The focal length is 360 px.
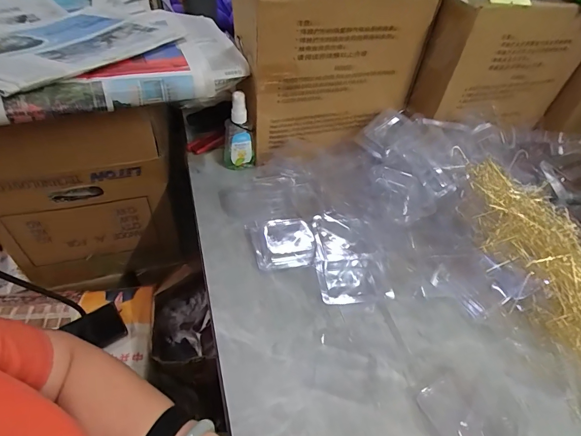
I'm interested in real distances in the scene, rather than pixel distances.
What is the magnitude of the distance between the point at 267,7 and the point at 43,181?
1.531 ft

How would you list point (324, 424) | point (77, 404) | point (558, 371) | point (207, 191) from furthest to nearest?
point (207, 191) → point (558, 371) → point (324, 424) → point (77, 404)

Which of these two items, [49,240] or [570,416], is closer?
[570,416]

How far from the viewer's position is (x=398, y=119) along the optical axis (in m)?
0.640

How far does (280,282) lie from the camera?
477 millimetres

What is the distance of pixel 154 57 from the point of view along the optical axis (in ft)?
1.698

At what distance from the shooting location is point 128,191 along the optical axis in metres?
0.676

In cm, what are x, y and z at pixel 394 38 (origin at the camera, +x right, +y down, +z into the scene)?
(16.0, -27.4, 55.1)

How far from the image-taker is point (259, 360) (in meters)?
0.407

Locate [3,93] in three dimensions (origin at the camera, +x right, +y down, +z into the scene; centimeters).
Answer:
(-32.2, -13.9, 40.4)

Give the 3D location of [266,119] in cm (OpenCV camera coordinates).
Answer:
(-3.8, -15.8, 57.5)

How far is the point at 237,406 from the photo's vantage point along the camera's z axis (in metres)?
0.369

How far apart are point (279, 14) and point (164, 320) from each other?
1.994 ft

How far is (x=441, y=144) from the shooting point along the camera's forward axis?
1.792 feet

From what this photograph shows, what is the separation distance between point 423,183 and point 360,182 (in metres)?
0.094

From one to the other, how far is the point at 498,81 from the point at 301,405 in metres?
0.581

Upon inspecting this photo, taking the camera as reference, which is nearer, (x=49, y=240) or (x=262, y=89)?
(x=262, y=89)

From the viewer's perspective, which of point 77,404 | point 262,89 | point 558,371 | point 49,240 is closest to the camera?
point 77,404

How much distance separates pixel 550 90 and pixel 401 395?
60.7 cm

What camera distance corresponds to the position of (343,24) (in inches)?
19.86

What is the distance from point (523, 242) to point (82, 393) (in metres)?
0.504

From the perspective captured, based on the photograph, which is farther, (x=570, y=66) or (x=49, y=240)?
(x=49, y=240)

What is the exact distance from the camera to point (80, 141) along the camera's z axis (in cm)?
57.6
